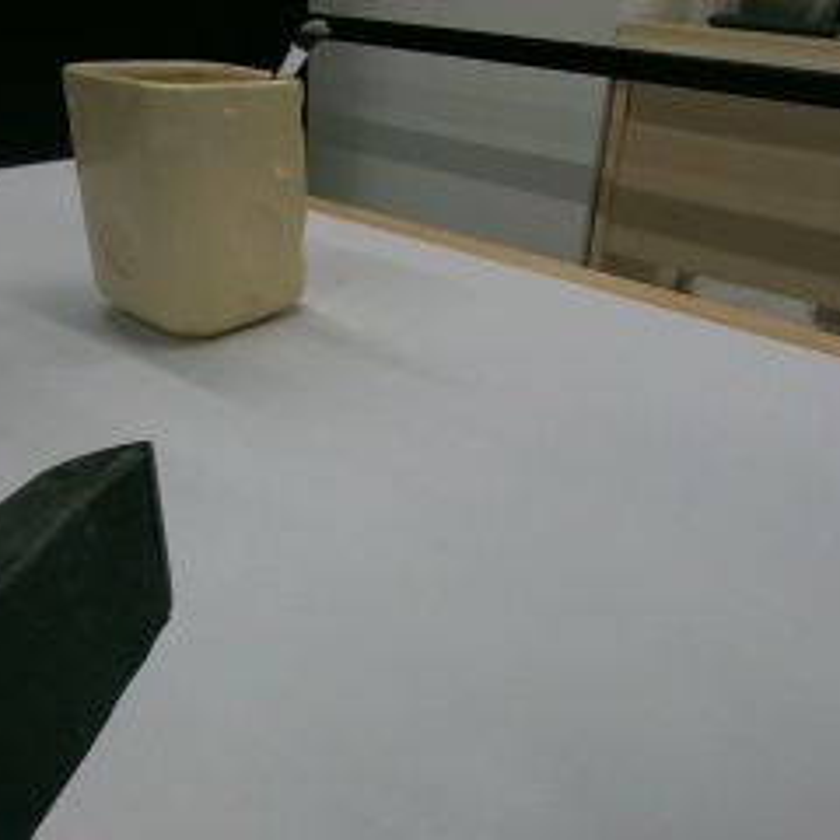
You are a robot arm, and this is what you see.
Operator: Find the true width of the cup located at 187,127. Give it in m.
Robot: 0.099 m
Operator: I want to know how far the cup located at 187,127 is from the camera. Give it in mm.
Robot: 300 mm
